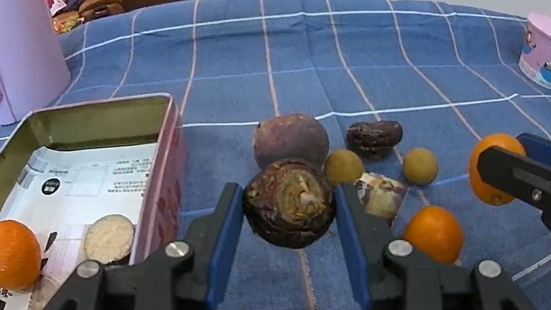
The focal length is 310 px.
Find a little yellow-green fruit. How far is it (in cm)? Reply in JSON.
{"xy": [420, 165], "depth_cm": 19.2}
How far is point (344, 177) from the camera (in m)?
0.189
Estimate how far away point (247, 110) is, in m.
0.276
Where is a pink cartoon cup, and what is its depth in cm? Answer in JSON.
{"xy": [542, 67], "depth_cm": 31.9}
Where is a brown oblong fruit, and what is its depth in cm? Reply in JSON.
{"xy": [290, 206], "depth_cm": 10.8}
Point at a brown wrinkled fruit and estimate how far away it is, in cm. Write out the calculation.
Location: (373, 141)
Edge pixels: (374, 122), (375, 159)
Span in pixels = √((375 - 374)² + (159 - 122)²) = 37 px
Actual span ≈ 2.7 cm
Distance = focal length · actual span / span in pixels = 310 · 2.7 / 37 = 22.6 cm
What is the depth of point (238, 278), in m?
0.144
